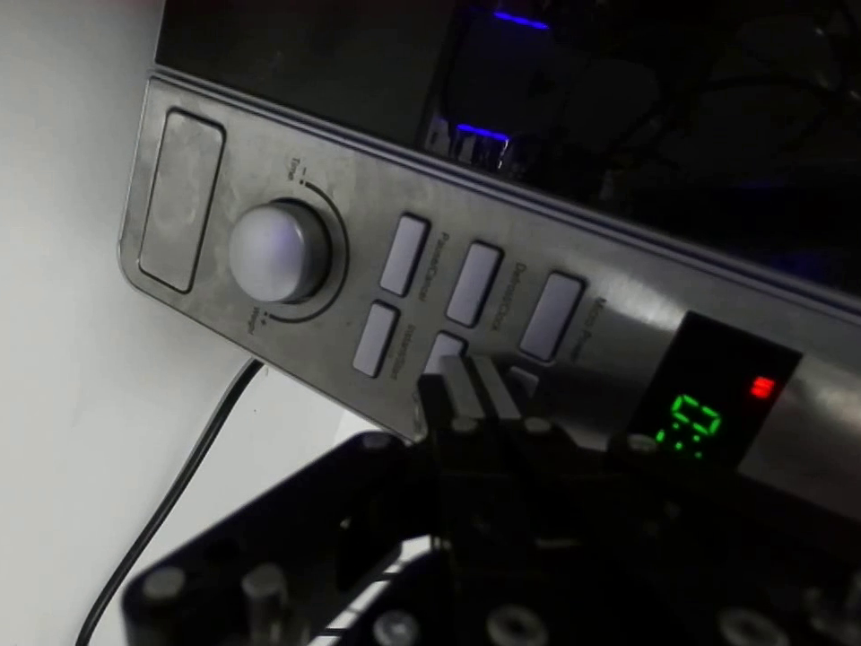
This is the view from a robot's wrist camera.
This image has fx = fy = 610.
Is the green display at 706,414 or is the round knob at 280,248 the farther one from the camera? The round knob
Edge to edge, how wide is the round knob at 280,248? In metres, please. About 0.032 m
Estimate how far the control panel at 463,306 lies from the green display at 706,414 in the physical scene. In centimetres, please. About 6.3 cm
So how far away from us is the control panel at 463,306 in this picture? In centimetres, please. About 16.7 cm
